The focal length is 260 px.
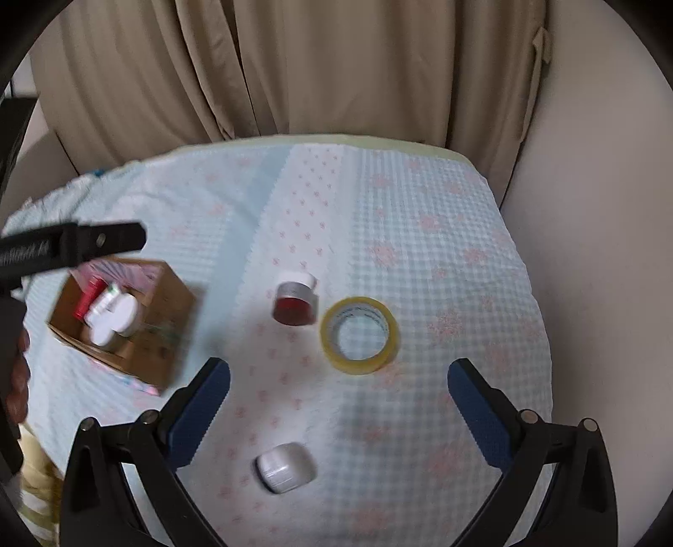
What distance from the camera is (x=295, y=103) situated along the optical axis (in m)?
0.59

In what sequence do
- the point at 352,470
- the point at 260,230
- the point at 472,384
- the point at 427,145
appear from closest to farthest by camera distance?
1. the point at 472,384
2. the point at 352,470
3. the point at 260,230
4. the point at 427,145

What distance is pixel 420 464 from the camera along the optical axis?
0.757 ft

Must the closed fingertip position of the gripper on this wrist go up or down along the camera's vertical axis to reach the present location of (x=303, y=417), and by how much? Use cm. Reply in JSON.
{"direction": "down", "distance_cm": 11.8}

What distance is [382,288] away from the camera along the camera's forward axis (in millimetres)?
369

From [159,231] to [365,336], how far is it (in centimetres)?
48.8

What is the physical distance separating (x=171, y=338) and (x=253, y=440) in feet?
0.59

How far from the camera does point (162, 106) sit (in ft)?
1.88

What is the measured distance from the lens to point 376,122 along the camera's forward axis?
0.61 meters

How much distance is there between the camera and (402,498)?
207 mm

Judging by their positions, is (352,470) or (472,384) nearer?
(472,384)

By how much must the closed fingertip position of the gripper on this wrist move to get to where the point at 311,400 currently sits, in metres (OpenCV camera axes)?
(-0.033, 0.100, 0.155)

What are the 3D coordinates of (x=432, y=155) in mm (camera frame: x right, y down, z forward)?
(250, -344, 582)

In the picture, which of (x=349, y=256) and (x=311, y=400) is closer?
(x=311, y=400)

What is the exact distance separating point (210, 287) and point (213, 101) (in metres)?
0.64

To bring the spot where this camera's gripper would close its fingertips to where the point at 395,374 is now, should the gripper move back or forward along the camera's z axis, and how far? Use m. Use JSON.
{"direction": "forward", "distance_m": 0.168}

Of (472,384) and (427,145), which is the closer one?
(472,384)

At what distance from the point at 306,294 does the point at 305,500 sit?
0.839 ft

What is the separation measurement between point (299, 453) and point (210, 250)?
363 millimetres

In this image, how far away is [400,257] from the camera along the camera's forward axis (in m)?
0.40

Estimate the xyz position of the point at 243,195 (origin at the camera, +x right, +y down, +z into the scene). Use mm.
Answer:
(-204, -196, 504)

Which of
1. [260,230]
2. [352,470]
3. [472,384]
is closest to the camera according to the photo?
[472,384]

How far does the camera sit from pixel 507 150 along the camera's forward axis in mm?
532

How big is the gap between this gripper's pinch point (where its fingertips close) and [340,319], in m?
0.21

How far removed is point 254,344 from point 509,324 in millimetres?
372

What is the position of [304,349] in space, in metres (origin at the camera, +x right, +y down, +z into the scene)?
(-0.043, 0.081, 0.322)

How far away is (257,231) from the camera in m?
0.44
